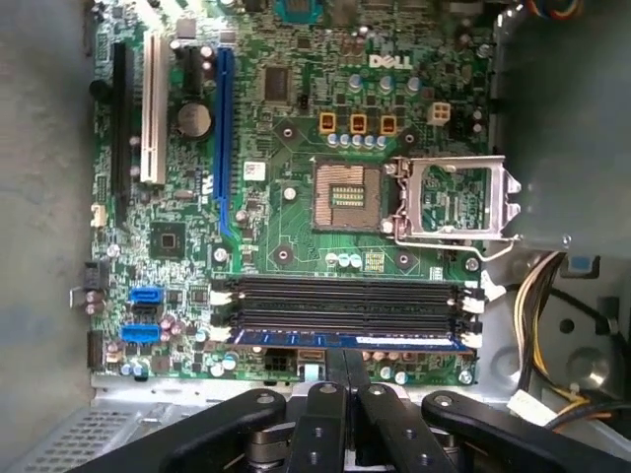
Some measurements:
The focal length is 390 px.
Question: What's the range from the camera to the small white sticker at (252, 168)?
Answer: Around 239 millimeters

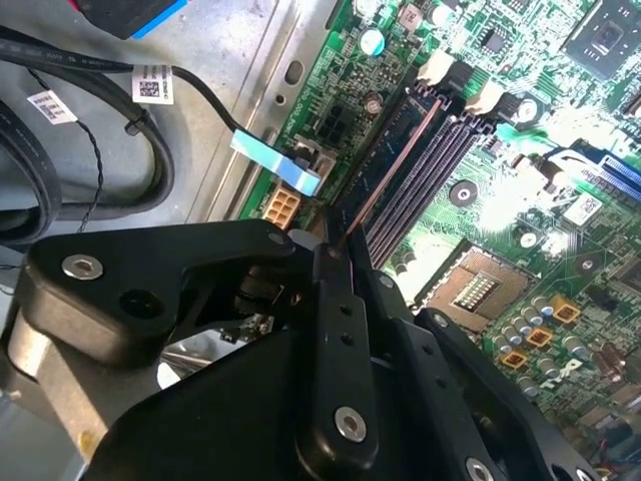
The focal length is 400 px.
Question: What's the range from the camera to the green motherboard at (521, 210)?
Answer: Around 172 millimeters

